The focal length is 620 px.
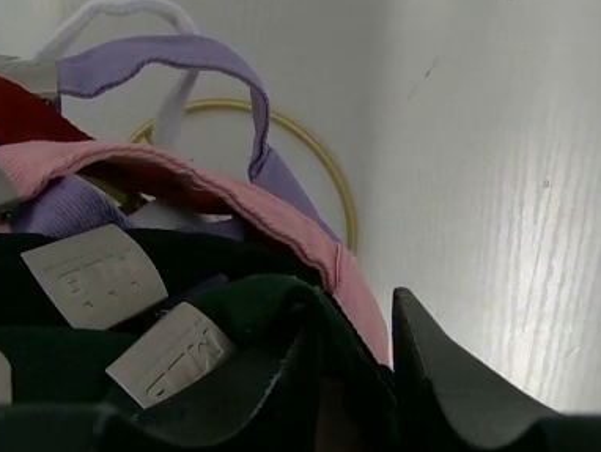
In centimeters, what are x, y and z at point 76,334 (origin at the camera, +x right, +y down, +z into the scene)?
(-3.9, 1.9, 11.2)

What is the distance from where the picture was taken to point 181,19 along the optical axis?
324 millimetres

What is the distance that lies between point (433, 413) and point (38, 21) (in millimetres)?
336

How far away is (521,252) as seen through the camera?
31.6 centimetres

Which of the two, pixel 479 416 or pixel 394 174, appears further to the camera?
pixel 394 174

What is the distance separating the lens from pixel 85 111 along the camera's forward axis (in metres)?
0.347

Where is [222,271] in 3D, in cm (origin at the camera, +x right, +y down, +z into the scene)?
(-1.7, 1.0, 13.9)

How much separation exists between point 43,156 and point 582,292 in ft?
0.899

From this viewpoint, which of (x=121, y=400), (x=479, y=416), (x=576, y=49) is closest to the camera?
(x=479, y=416)

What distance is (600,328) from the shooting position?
1.043 ft

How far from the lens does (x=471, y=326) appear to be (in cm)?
33.3

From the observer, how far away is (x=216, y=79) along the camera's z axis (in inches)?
12.88

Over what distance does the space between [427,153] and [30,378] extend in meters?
0.243

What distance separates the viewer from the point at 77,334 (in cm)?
11.3

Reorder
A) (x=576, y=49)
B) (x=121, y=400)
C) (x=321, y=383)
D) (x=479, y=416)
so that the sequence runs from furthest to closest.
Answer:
(x=576, y=49) → (x=321, y=383) → (x=121, y=400) → (x=479, y=416)

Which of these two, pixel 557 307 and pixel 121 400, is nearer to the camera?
pixel 121 400

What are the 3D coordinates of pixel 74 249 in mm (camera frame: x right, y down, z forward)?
(-45, 5, 127)

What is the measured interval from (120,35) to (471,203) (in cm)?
20.5

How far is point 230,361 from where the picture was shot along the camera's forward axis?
0.099 meters

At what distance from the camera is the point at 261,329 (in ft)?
0.406

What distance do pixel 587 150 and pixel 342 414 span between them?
0.227 metres

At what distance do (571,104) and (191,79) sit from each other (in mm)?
194

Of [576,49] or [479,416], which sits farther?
[576,49]
